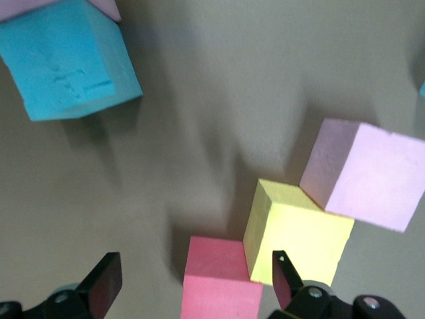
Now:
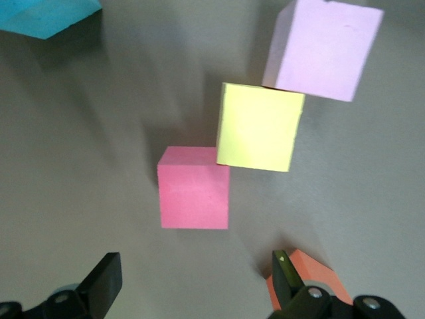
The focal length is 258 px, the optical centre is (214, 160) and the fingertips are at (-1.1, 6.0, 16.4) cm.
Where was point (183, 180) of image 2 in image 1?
[210, 293]
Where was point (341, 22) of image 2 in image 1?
[402, 154]
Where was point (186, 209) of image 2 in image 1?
out of view
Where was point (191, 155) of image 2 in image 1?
[218, 256]
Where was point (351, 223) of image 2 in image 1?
out of view
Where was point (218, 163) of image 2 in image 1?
[252, 280]
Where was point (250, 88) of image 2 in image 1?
[297, 207]
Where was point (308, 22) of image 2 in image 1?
[367, 151]
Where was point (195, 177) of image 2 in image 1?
[224, 291]
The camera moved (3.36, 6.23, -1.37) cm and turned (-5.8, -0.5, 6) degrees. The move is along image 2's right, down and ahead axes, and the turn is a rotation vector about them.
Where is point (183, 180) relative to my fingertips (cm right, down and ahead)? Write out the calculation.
Match in image 1: (210, 293)
Lens distortion: small
Without the rotation = (210, 293) rotated by (5.8, 0.5, -6) degrees = (224, 261)
Parallax in y = 261 - 180 = 81 px
Pixels from centre = 261 - 160 = 101 px
Depth = (focal length * move down - pixels from centre * move ahead) / parallax = (258 * 6.23 - 101 * (-1.37)) / 81 = (1607.34 - (-138.37)) / 81 = 1745.71 / 81 = 21.6 cm
Right of the camera = (x - centre x) * depth / focal length = (183 - 214) * 21.6 / 258 = -2.6 cm
Down from the camera = (y - centre y) * depth / focal length = (180 - 160) * 21.6 / 258 = 1.7 cm
From the fingertips = (right, down, depth) - fingertips = (-2.6, 1.7, 21.6) - (-1.1, 6.0, 16.4) = (-1.5, -4.3, 5.2) cm
Between the fingers? no
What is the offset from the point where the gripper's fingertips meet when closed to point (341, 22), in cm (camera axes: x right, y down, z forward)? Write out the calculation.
Match in image 1: (402, 154)
Lens distortion: small
Without the rotation = (402, 154) rotated by (5.8, 0.5, -6) degrees = (405, 107)
Parallax in y = 107 - 22 = 85 px
Pixels from centre = 107 - 160 = -53 px
Depth = (focal length * move down - pixels from centre * move ahead) / parallax = (258 * 6.23 - (-53) * (-1.37)) / 85 = (1607.34 - 72.61) / 85 = 1534.73 / 85 = 18.1 cm
Right of the camera: about 9.1 cm
Down from the camera: about -9.8 cm
From the fingertips = (right, down, depth) - fingertips = (9.1, -9.8, 18.1) - (-1.1, 6.0, 16.4) = (10.2, -15.8, 1.7) cm
Between the fingers? no
